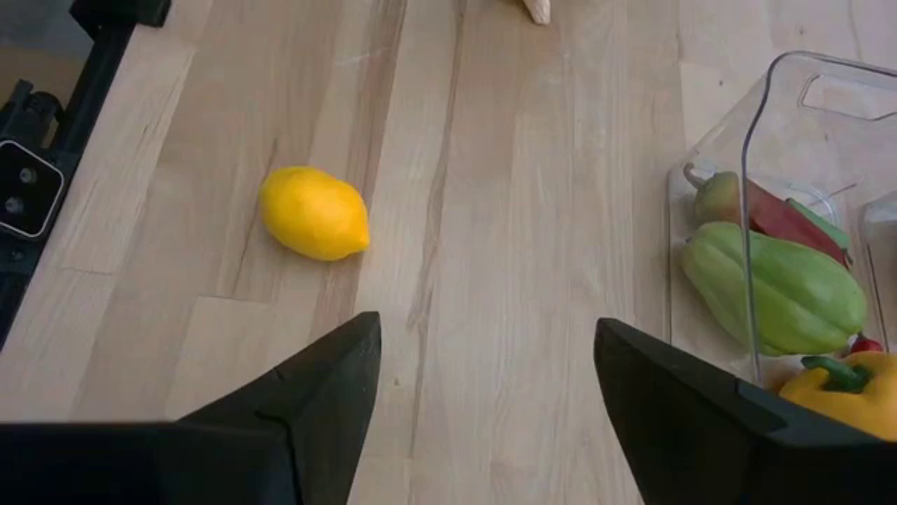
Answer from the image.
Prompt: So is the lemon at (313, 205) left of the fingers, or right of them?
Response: Left, that's it.

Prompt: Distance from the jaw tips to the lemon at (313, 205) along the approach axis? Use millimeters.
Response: Roughly 149 mm.

